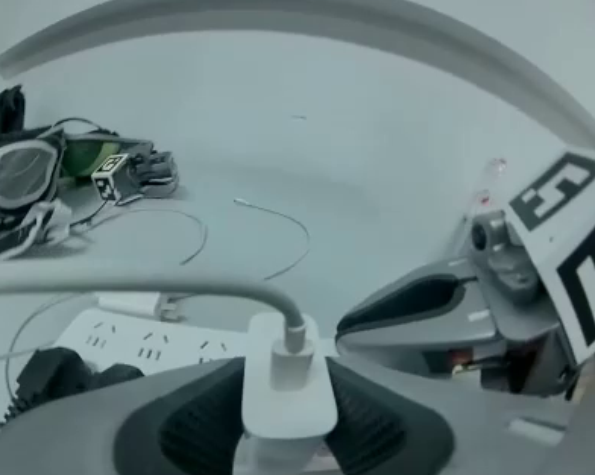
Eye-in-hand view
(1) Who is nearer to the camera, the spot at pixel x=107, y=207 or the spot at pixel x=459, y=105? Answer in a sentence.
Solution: That would be the spot at pixel x=107, y=207.
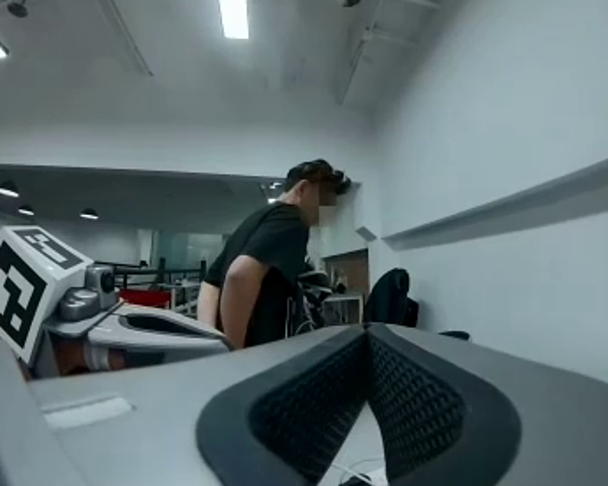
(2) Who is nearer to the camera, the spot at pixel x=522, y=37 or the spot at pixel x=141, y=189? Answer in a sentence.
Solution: That would be the spot at pixel x=522, y=37.
